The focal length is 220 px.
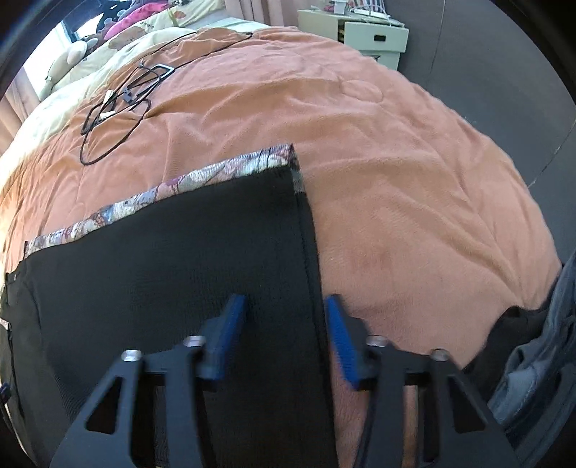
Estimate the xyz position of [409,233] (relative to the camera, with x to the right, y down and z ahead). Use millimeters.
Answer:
(80, -6, 130)

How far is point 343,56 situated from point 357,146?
221 mm

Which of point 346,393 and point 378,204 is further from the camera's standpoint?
point 378,204

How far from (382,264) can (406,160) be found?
0.281 ft

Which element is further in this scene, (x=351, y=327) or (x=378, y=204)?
(x=378, y=204)

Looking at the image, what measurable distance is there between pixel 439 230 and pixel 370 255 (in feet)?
0.182

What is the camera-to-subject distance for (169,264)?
13.4 centimetres

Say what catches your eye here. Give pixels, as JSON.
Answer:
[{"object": "trouser leg", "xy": [540, 353]}, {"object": "pale bedside box", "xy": [367, 32]}]

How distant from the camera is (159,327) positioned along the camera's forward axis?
0.124m

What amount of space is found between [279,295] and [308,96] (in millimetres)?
194

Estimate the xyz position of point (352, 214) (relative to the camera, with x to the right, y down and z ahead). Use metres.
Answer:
(0.044, -0.019, 0.143)

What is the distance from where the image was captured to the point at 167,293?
0.130 meters

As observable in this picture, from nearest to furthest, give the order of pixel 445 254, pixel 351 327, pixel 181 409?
pixel 181 409
pixel 351 327
pixel 445 254

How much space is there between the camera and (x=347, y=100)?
0.620ft

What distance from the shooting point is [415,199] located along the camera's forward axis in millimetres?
138

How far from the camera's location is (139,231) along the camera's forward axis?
14.2 cm

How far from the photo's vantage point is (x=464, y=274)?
11.4 centimetres

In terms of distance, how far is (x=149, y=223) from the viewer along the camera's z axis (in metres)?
0.142
